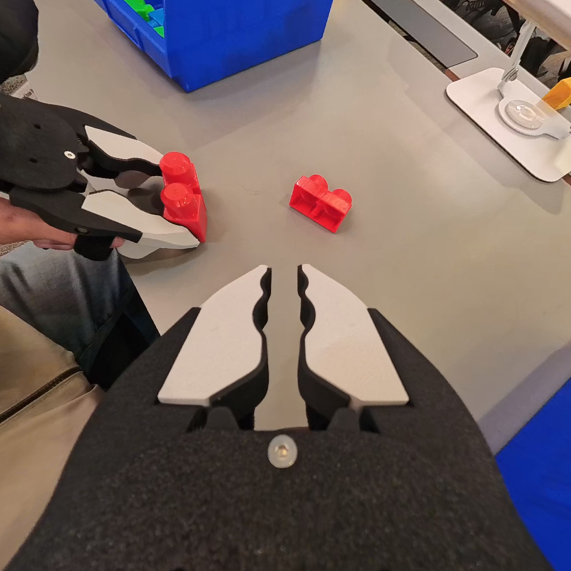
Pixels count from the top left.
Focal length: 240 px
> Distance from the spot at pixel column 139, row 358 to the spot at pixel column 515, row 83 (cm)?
68.8
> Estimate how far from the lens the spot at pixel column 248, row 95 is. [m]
0.340
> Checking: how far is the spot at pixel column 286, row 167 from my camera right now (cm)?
30.4
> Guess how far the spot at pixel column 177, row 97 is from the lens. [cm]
32.1
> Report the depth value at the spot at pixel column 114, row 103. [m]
0.304
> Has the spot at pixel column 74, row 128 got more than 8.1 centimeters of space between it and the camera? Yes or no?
yes
